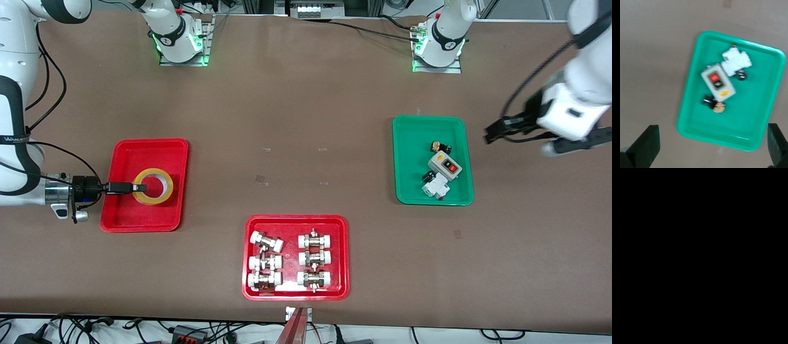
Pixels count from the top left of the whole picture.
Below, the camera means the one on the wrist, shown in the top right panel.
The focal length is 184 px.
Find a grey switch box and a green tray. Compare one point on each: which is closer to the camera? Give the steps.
Grey switch box: at (718, 82), depth ≈ 50.9 cm
Green tray: at (762, 103), depth ≈ 56.9 cm
Comparison: 50.9 < 56.9
Answer: grey switch box
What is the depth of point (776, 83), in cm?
54.3
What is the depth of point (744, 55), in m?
0.520
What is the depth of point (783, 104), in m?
0.577
